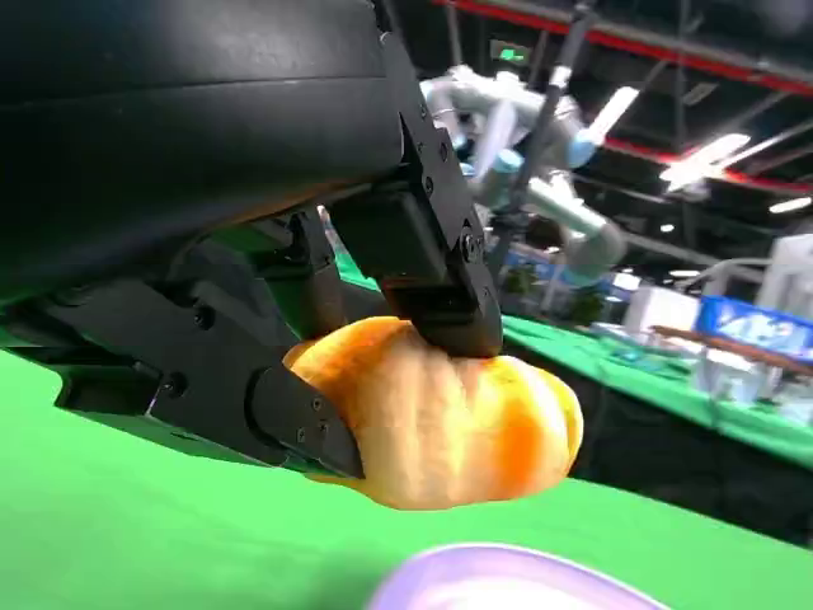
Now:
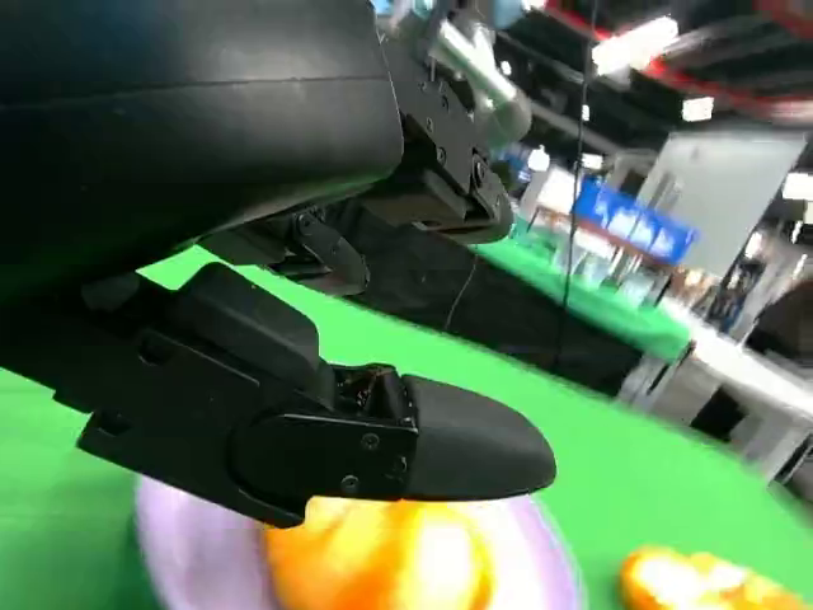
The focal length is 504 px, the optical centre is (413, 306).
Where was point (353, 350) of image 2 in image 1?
[515, 511]
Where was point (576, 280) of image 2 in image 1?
[723, 403]
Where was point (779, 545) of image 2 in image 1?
out of view
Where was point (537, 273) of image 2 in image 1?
[681, 401]
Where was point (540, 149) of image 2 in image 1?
[628, 270]
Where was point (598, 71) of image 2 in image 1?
[672, 187]
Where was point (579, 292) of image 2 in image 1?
[732, 417]
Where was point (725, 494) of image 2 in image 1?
out of view
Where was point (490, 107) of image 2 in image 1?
[579, 238]
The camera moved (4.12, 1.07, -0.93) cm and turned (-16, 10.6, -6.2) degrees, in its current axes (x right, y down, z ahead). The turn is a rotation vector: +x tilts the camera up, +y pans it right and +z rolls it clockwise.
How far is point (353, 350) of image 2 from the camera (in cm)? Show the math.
Match in image 1: (515, 511)
Lens distortion: small
Corrected for the turn = (515, 511) rotated by (16, -10.6, 6.2) degrees = (403, 362)
Parallax in x = 403 − 353 = 50 px
Pixels from centre = 403 − 413 = -10 px
Depth = (focal length × move right − pixels from centre × move ahead) ÷ parallax = (504 × 4.12 − (-10) × (-0.93)) ÷ 50 = (2076.48 − 9.3) ÷ 50 = 2067.18 ÷ 50 = 41.3 cm
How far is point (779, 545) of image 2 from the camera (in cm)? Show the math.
Match in image 1: out of view, so can't triangulate
Depth by eye ≈ 42.0 cm
